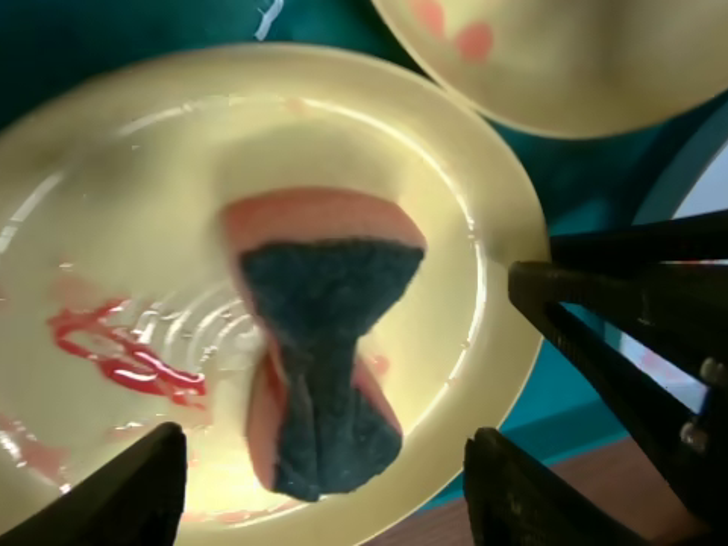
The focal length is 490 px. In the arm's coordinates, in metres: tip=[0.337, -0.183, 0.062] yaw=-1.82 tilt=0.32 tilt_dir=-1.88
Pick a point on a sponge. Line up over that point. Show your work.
Sponge: at (319, 325)
Where the gripper would land: (278, 342)
Offset right in the picture ≈ 0.010 m
Offset up in the picture ≈ 0.006 m
Picture right, in the arm's axes = (cos(yaw), sin(yaw)) = (cos(-1.82), sin(-1.82)) = (-0.247, -0.969)
Picture up, in the arm's axes = (-sin(yaw), cos(yaw)) = (0.969, -0.247)
Move = offset right × picture right + offset up × picture up = 0.010 × (-0.247, -0.969) + 0.006 × (0.969, -0.247) = (0.003, -0.011) m
Target = tip + move = (0.337, -0.183) + (0.003, -0.011) = (0.340, -0.194) m
Distance to move = √(0.003² + (-0.011)²) = 0.011 m
Lined up to begin with (within 0.02 m)? 0.011 < 0.02, so yes
